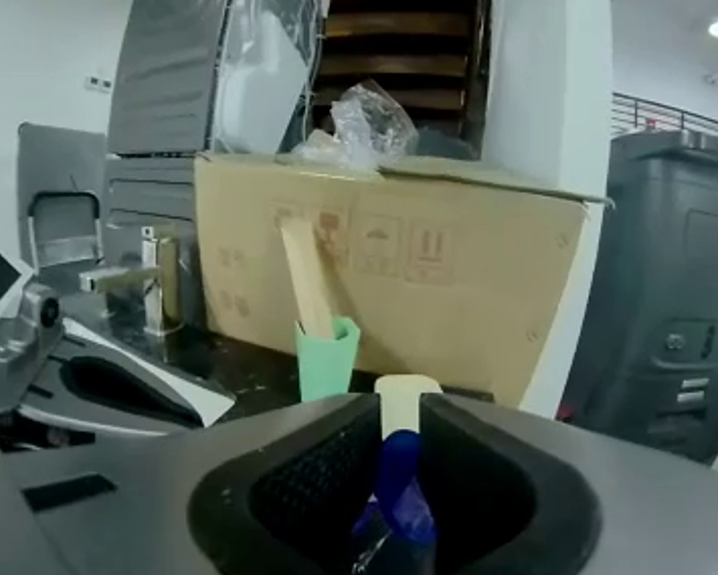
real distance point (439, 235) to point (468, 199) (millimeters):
49
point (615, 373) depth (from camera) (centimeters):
60
